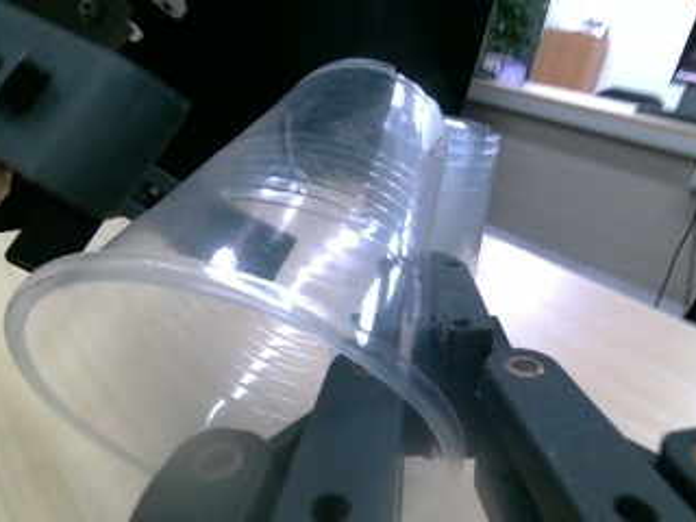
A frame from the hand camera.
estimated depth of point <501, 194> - 166.6 centimetres
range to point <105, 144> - 7.6 centimetres
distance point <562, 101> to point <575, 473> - 161.5 centimetres
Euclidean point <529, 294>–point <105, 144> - 44.6 centimetres
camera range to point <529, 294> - 46.1 centimetres
